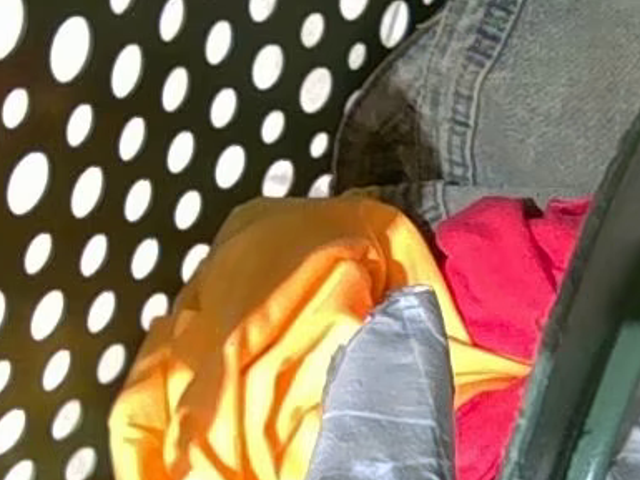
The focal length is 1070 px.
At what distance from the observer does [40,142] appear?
268 millimetres

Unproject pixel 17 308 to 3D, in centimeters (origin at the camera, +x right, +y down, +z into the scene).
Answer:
(-7.5, 1.8, 27.6)

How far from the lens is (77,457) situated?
0.310 m

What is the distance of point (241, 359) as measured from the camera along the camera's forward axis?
0.324 metres

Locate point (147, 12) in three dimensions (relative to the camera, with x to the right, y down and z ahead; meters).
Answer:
(-0.044, -0.058, 0.289)

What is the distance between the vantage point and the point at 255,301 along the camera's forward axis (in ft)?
1.076

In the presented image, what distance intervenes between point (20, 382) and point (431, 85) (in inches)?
8.36

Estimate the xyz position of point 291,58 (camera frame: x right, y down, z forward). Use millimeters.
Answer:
(-8, -59, 366)

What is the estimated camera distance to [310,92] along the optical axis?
38.6 centimetres

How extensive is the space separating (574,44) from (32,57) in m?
0.228

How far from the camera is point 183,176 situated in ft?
1.074

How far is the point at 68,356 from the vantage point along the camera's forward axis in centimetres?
29.8

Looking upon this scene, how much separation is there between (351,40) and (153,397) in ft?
0.520

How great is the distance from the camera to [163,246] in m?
0.327

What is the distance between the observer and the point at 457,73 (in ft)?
1.394
